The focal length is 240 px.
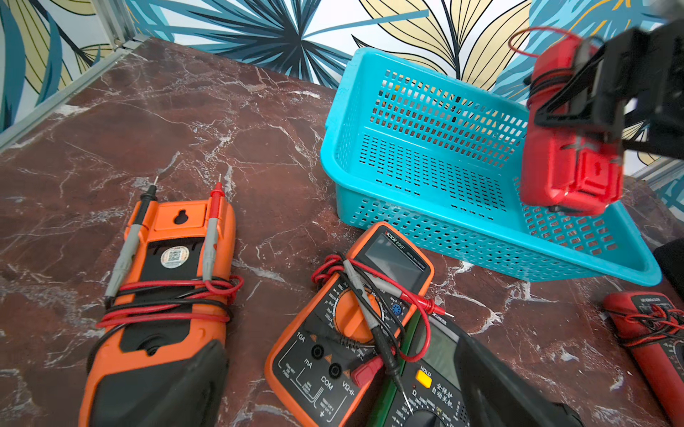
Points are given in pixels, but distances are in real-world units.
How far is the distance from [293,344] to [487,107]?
40.2 centimetres

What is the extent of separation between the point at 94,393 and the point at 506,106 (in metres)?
0.515

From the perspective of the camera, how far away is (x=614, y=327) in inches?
12.56

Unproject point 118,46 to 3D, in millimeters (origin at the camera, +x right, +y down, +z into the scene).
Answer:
(-404, -281, 433)

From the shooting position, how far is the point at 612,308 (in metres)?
0.300

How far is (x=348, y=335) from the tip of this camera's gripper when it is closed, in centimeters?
10.9

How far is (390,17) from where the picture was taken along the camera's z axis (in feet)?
1.334

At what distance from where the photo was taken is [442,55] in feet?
1.455

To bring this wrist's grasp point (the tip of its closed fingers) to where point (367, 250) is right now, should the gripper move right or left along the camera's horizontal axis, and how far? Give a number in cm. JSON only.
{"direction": "right", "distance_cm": 2.6}

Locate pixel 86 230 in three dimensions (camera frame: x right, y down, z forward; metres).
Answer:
(-0.246, 0.016, 0.230)

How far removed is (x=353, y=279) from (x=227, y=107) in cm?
31.9

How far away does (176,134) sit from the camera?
0.317m

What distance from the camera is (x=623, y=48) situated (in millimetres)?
183

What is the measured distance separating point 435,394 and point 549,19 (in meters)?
0.552

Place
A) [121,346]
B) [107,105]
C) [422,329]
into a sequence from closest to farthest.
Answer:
[121,346] < [422,329] < [107,105]

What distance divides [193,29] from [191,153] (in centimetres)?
28.6

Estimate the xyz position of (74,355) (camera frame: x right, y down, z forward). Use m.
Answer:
(-0.203, 0.102, 0.182)

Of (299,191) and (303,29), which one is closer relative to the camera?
(299,191)

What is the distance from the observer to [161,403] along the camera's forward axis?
2.53 inches

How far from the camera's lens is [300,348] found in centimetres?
18.9

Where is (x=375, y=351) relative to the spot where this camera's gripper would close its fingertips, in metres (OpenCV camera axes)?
(0.028, 0.058, 0.105)

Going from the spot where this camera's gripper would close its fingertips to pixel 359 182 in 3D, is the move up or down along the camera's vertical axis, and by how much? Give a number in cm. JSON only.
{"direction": "up", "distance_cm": 7.4}

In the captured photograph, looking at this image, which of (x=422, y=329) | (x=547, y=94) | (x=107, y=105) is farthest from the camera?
(x=107, y=105)

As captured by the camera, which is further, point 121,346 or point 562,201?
point 562,201

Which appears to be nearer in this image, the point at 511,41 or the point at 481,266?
the point at 481,266

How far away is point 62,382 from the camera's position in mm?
173

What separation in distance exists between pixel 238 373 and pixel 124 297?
0.336ft
